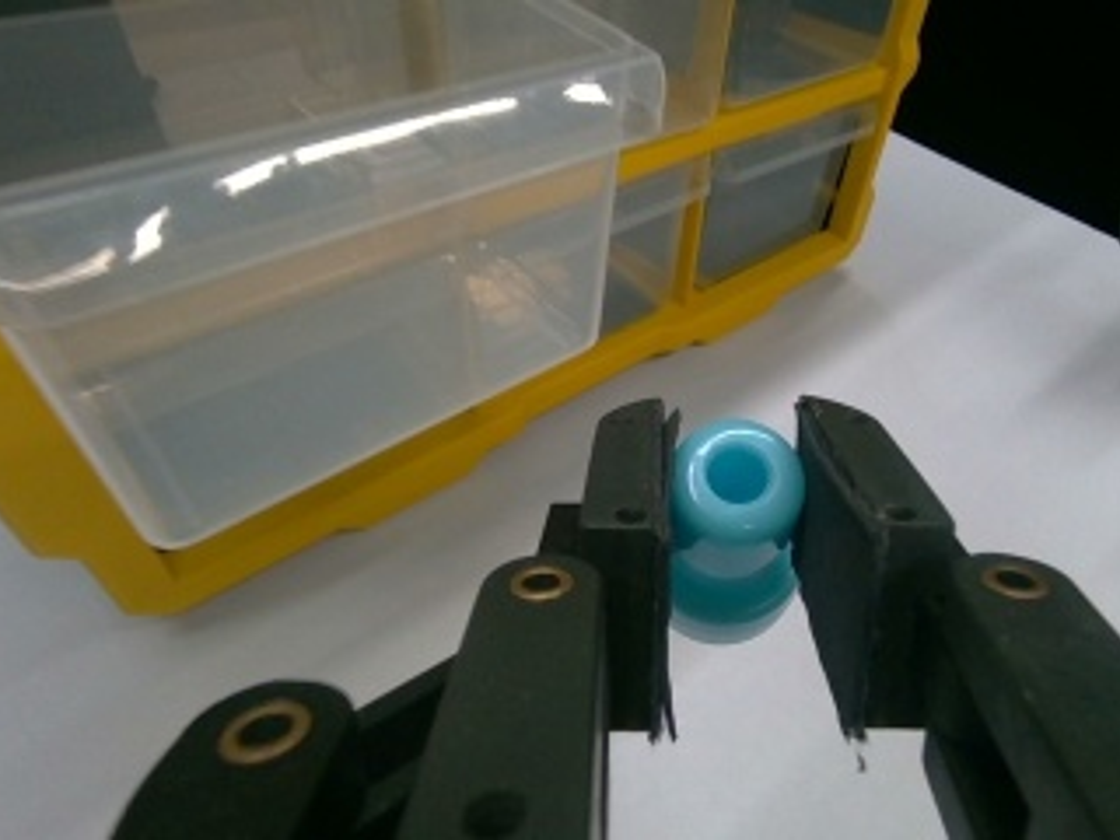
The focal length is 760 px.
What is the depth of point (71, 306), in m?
0.10
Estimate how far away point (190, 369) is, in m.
0.13
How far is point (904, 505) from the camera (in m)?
0.08
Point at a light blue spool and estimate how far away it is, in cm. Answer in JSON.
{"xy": [736, 470], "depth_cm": 9.6}
